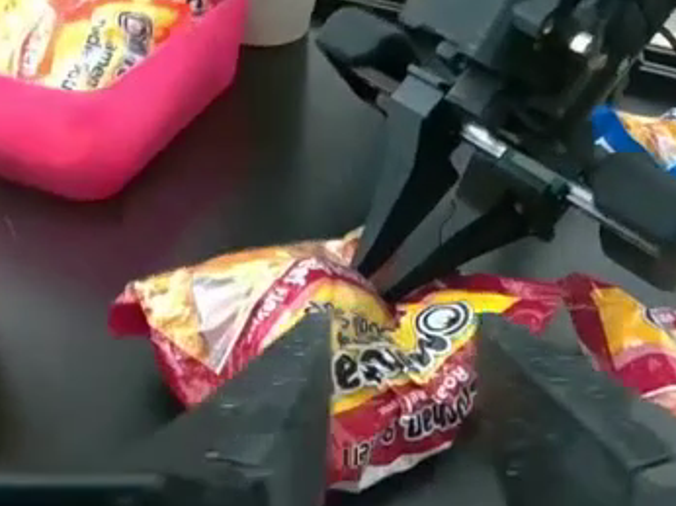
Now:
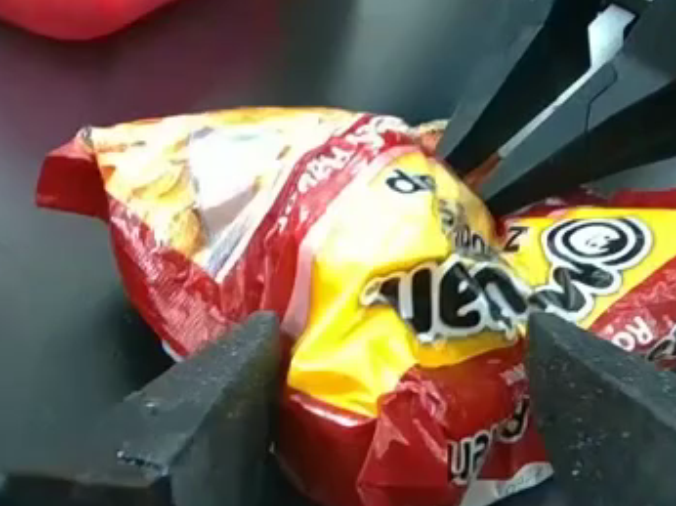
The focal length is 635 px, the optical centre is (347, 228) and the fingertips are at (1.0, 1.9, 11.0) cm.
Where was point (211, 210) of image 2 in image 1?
[210, 331]
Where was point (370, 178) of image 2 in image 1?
[296, 307]
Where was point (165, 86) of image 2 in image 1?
[162, 222]
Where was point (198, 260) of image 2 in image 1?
[204, 361]
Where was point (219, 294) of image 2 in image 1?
[218, 379]
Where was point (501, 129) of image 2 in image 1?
[393, 240]
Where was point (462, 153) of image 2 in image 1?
[371, 256]
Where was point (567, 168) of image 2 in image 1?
[436, 265]
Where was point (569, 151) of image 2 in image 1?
[433, 257]
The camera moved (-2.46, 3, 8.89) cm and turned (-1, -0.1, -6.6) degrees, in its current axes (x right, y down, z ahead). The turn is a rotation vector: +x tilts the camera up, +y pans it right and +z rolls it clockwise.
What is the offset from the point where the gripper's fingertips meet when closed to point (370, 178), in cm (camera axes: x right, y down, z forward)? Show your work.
Same point in image 1: (296, 307)
Lens distortion: small
Without the rotation = (296, 307) rotated by (1, 0.1, 6.6) degrees = (289, 289)
Parallax in y = 289 − 178 = 111 px
Pixels from centre = 289 − 228 = 61 px
Depth = (focal length × move down − pixels from centre × move ahead) / parallax = (635 × 3 − 61 × 8.89) / 111 = (1905 − 542.29) / 111 = 1362.71 / 111 = 12.3 cm
Right of the camera = (x − centre x) × depth / focal length = (370 − 347) × 12.3 / 635 = 0.4 cm
Down from the camera = (y − centre y) × depth / focal length = (178 − 228) × 12.3 / 635 = -1.0 cm
From the fingertips = (right, down, depth) − fingertips = (0.4, -1.0, 12.3) − (1.0, 1.9, 11.0) = (-0.6, -2.9, 1.3) cm
Would the fingertips close on that exact spot? no
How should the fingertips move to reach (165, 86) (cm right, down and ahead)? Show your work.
Same point in image 1: (162, 222)
Lens distortion: small
Without the rotation = (162, 222) rotated by (1, 0.1, 6.6) degrees = (166, 190)
Parallax in y = 190 − 86 = 104 px
Pixels from centre = 190 − 228 = -38 px
Depth = (focal length × move down − pixels from centre × move ahead) / parallax = (635 × 3 − (-38) × 8.89) / 104 = (1905 − (-337.82)) / 104 = 2242.82 / 104 = 21.6 cm
Right of the camera = (x − centre x) × depth / focal length = (165 − 347) × 21.6 / 635 = -6.2 cm
Down from the camera = (y − centre y) × depth / focal length = (86 − 228) × 21.6 / 635 = -4.8 cm
From the fingertips = (right, down, depth) − fingertips = (-6.2, -4.8, 21.6) − (1.0, 1.9, 11.0) = (-7.2, -6.7, 10.6) cm
Would the fingertips close on that exact spot? no
